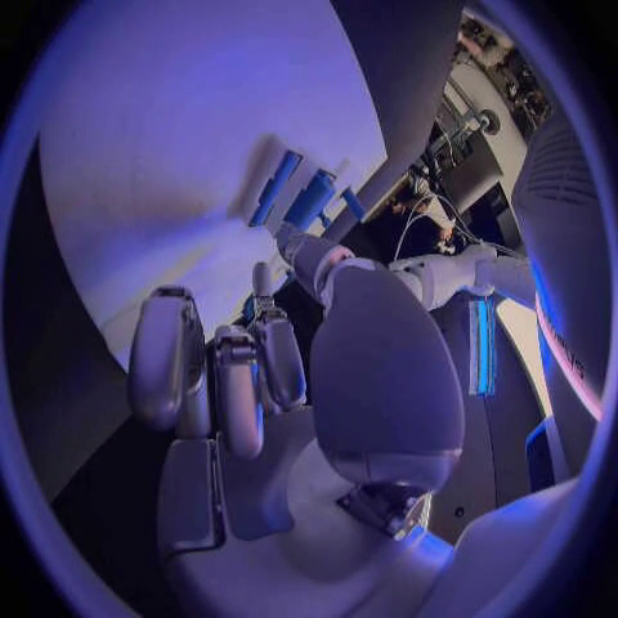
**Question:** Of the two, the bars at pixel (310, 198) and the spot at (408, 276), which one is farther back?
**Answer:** the spot at (408, 276)

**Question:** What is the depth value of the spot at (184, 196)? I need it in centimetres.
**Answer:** 7.2 centimetres

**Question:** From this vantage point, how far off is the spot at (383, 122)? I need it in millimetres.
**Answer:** 148 millimetres

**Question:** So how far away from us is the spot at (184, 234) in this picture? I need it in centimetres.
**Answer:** 9.1 centimetres

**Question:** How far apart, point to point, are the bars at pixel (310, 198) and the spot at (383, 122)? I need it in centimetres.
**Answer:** 13.8 centimetres

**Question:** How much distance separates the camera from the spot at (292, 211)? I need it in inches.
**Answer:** 5.6 inches

